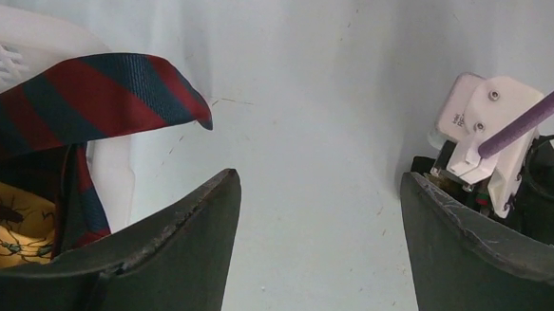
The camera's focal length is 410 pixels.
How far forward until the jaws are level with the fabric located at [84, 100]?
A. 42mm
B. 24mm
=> A
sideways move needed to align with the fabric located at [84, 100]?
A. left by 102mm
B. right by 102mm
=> A
